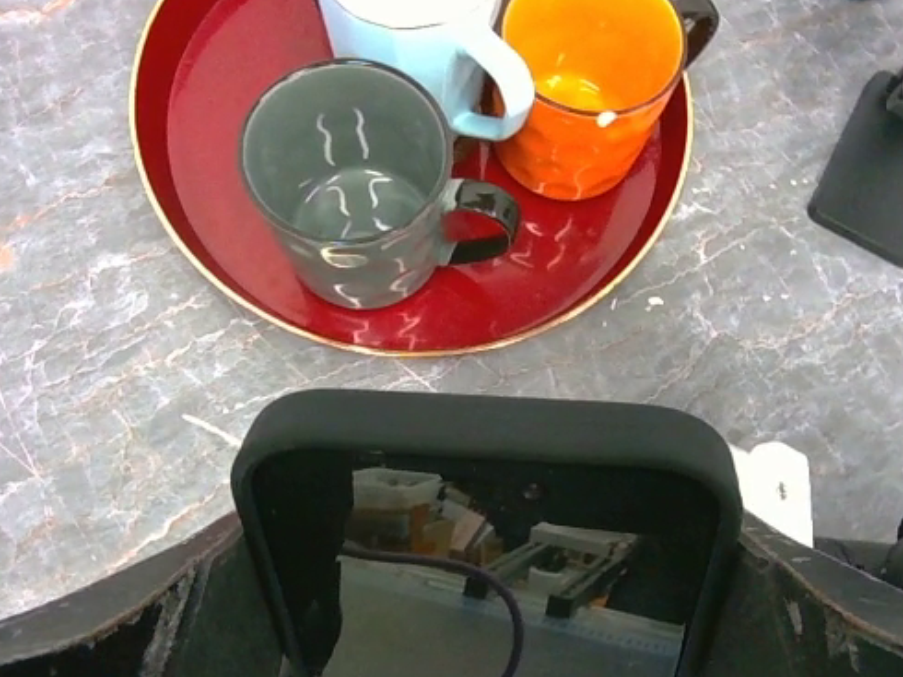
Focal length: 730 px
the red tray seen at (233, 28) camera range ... 42 cm
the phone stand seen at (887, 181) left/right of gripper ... Right
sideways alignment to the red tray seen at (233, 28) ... Left by 15 cm
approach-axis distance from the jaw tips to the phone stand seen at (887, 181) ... 29 cm
